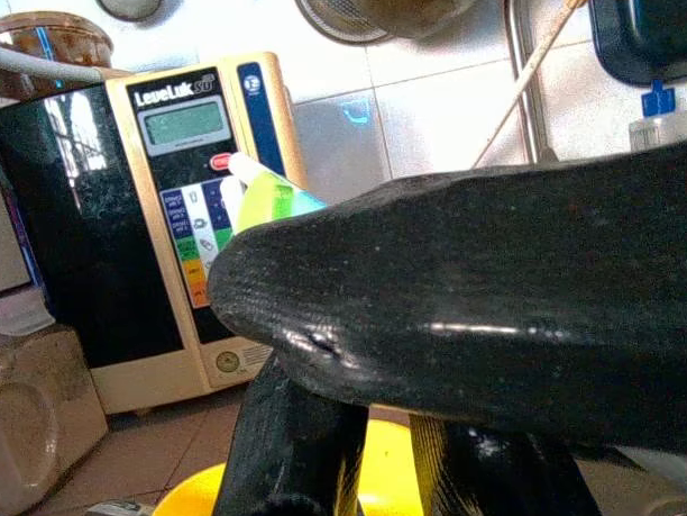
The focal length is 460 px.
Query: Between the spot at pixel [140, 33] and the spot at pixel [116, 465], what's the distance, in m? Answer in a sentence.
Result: It comes to 0.449 m.
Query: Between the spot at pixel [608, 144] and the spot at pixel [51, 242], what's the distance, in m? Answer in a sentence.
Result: It comes to 0.589 m.
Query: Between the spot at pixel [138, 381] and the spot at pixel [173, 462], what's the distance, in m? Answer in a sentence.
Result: It comes to 0.084 m.
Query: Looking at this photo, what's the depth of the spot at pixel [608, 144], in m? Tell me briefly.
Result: 0.537 m or so.
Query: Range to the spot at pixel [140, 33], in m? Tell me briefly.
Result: About 0.515 m from the camera.
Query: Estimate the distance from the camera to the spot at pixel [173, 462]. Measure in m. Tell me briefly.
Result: 0.327 m, roughly.
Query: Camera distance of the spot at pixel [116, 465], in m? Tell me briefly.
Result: 0.338 m or so.
